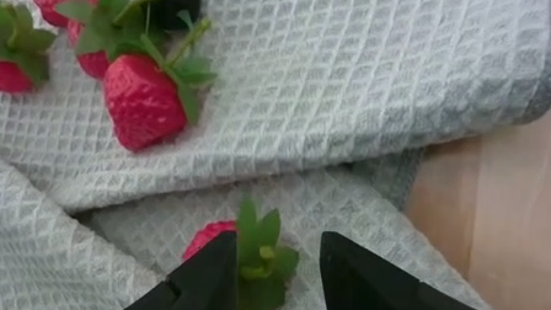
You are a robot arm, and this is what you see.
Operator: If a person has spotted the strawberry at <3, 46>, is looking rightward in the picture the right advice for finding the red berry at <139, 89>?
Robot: yes
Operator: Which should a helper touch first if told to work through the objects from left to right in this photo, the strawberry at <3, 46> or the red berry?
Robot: the strawberry
